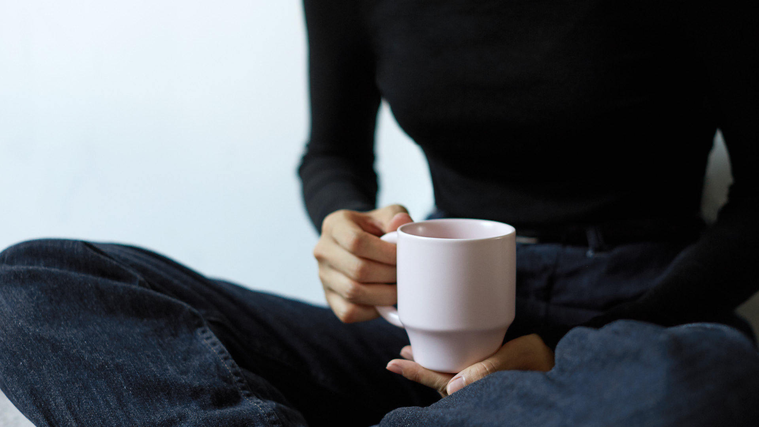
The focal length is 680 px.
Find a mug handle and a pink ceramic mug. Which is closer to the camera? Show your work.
Mug handle: at (390, 309), depth ~ 52.1 cm
Pink ceramic mug: at (455, 289), depth ~ 44.4 cm
Compare the depths: 44.4 < 52.1
Closer: pink ceramic mug
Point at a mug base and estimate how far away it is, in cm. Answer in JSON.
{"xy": [454, 347], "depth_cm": 46.7}
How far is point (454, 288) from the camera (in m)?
0.444
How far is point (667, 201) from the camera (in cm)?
67.6
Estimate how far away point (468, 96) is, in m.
0.699
